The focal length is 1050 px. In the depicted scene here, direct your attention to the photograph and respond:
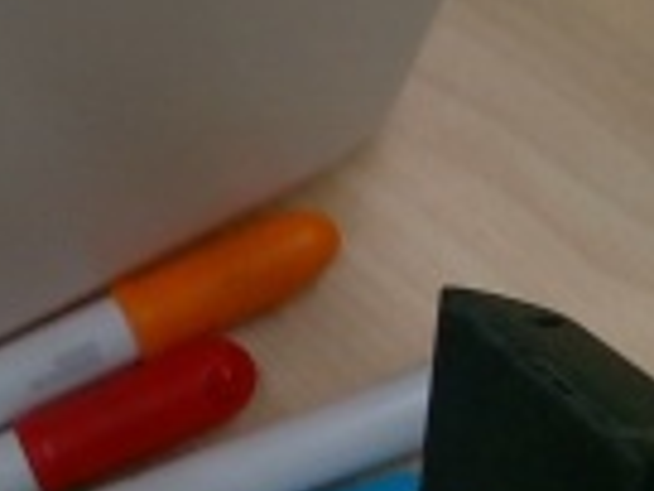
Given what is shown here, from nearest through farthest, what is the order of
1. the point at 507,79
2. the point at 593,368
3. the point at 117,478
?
the point at 593,368 < the point at 117,478 < the point at 507,79

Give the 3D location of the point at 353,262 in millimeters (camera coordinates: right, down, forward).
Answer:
(4, 4, 228)

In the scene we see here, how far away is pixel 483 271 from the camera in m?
0.23

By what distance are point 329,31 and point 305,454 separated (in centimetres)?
7.8

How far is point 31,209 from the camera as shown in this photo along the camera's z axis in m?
0.16

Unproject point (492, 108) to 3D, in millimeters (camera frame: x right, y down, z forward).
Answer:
(34, -30, 248)

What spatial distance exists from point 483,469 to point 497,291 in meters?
0.14

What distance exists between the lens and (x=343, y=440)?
198 millimetres

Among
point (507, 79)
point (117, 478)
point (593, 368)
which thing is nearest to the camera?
point (593, 368)

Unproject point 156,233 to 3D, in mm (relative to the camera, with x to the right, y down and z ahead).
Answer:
(-32, -2, 195)

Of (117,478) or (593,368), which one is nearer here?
(593,368)

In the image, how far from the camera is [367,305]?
0.23m

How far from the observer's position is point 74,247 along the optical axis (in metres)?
0.18

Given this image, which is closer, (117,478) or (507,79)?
(117,478)

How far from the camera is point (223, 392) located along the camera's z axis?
0.655 feet

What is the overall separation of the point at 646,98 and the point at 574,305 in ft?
0.17

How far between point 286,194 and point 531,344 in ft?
0.46

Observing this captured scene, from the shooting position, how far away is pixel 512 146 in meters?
0.24

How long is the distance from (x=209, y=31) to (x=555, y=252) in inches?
4.54

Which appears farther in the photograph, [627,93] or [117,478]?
[627,93]

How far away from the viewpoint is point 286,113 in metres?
0.18

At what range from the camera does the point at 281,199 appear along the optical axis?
0.23m
